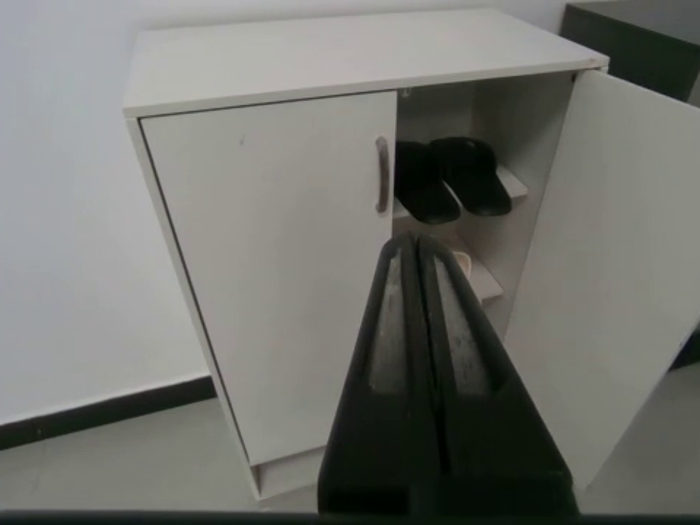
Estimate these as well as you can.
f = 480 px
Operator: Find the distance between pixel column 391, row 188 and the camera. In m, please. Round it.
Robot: I'd estimate 0.47 meters.
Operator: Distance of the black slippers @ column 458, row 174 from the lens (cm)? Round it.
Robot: Looks like 62 centimeters.
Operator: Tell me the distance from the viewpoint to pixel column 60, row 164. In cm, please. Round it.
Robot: Close to 61 centimeters.
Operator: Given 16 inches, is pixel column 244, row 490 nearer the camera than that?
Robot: nope
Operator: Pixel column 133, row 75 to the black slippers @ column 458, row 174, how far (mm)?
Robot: About 389 millimeters.
